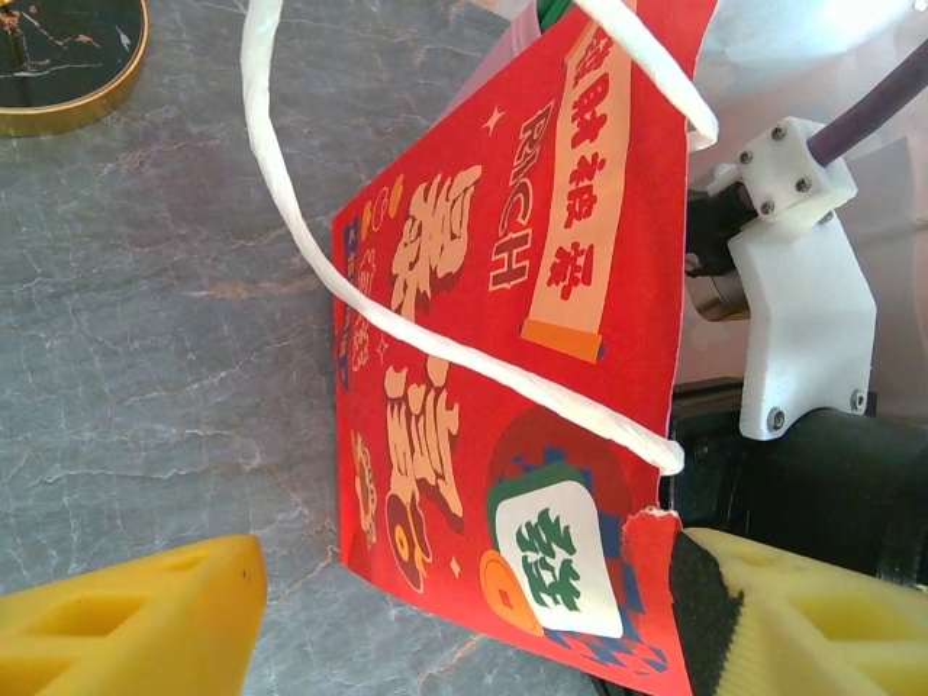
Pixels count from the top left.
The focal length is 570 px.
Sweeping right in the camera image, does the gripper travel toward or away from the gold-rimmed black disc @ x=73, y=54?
away from

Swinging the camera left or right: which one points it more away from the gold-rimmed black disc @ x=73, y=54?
right

